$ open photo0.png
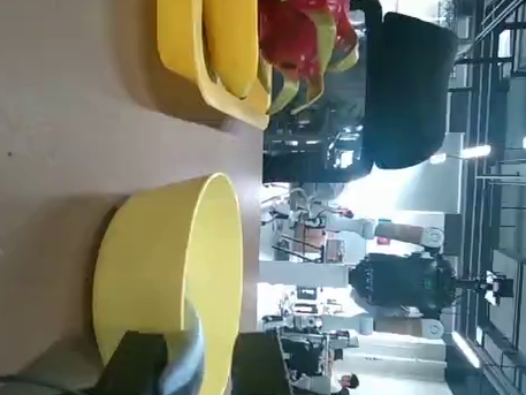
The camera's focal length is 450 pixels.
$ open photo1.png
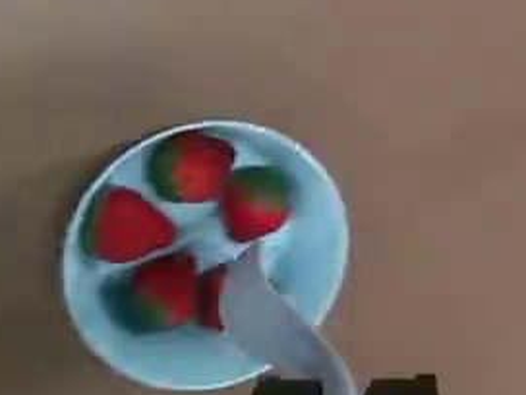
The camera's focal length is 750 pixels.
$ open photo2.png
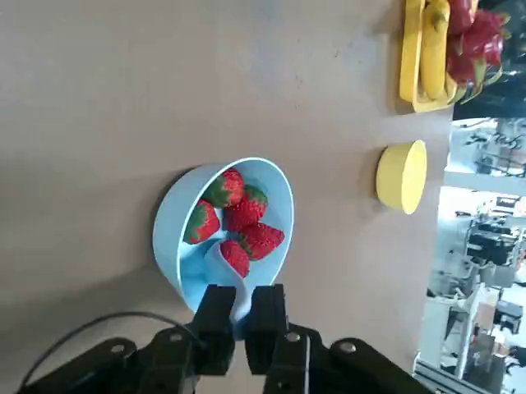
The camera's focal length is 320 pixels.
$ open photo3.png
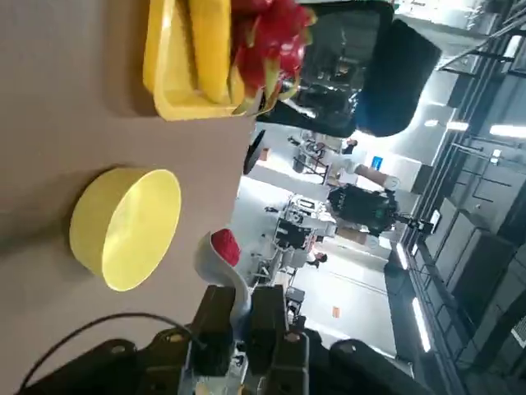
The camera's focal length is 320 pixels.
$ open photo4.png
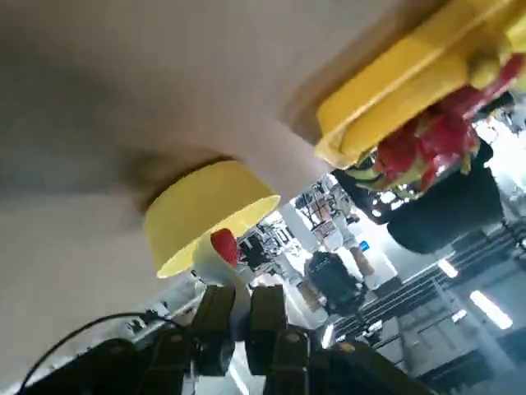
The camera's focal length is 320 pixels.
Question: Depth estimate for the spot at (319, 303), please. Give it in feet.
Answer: 7.3

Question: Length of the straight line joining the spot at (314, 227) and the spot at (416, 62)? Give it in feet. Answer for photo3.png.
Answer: 4.8

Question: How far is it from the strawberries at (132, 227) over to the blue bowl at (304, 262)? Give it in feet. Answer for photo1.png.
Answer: 0.3

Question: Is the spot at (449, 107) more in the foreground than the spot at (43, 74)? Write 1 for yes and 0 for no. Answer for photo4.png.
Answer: 0

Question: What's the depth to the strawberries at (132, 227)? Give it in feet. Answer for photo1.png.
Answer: 1.1

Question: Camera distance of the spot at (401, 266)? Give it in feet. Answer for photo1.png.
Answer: 1.3

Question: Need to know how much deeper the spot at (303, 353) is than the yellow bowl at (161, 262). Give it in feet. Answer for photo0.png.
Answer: 18.9

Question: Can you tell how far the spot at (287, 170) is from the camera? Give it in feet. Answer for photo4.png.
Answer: 1.4

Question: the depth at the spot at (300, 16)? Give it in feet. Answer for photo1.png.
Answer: 1.2

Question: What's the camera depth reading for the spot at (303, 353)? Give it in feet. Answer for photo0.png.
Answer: 19.5

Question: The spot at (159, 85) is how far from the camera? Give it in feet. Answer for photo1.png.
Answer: 1.1

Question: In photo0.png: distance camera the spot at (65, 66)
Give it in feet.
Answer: 0.6

